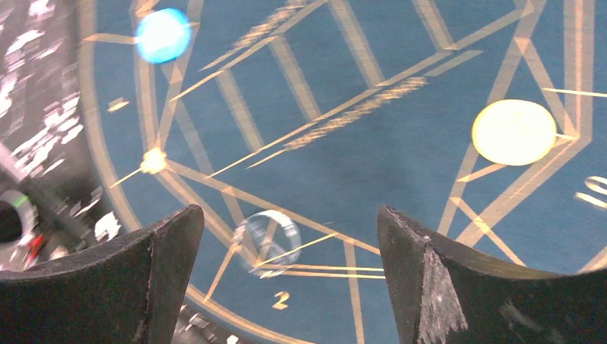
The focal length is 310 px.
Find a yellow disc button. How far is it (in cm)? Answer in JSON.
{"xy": [514, 132], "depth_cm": 24.1}
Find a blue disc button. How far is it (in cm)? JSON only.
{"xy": [163, 34], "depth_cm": 30.7}
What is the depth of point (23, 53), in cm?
37.0
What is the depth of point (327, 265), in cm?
29.5
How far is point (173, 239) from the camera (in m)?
0.114
